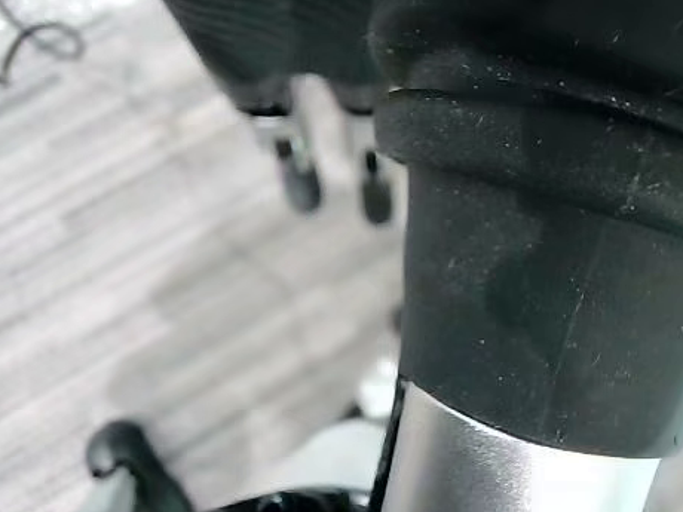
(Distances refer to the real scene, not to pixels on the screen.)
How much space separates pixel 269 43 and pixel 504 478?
0.346ft

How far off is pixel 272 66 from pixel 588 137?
0.290 ft

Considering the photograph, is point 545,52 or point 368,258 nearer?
point 545,52

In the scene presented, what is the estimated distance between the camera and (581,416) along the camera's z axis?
0.067 m

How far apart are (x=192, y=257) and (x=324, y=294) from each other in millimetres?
164

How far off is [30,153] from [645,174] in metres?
0.657

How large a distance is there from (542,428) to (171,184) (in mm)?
565

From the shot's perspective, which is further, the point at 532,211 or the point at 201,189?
the point at 201,189

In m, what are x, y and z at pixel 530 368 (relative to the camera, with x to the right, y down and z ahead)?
(0.031, 0.018, 0.069)

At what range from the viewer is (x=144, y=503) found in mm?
517

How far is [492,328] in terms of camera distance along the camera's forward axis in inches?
2.78

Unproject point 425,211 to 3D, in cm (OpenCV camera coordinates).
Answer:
(1.5, -0.8, 7.8)

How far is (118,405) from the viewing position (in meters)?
0.565

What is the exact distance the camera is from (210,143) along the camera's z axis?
0.575 metres

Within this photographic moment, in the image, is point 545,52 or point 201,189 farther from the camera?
point 201,189

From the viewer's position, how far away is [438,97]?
0.220 ft

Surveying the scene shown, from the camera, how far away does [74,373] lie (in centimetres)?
56.7

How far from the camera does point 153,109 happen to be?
1.890 ft

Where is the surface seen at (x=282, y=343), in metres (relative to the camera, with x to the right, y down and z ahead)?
(-0.072, 0.111, 0.567)

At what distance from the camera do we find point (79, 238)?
57.2 centimetres
